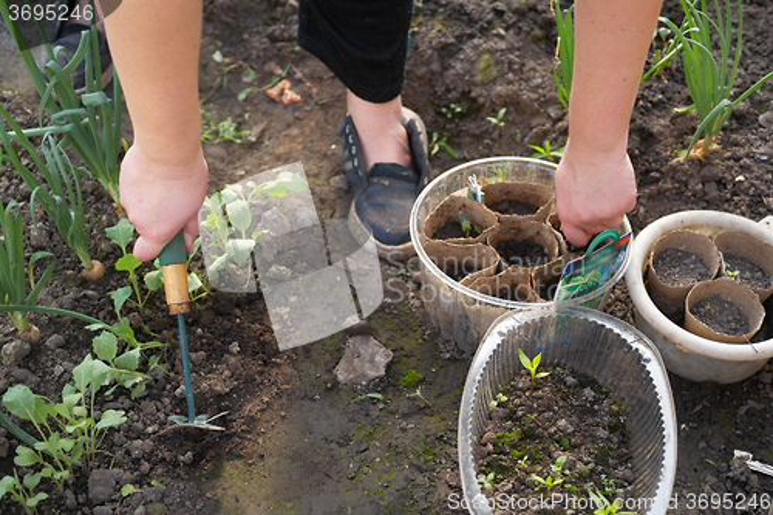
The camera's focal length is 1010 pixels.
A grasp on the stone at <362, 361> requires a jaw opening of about 6 cm.
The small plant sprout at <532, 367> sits 95 cm from the camera.
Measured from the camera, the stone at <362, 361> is 104 cm away.
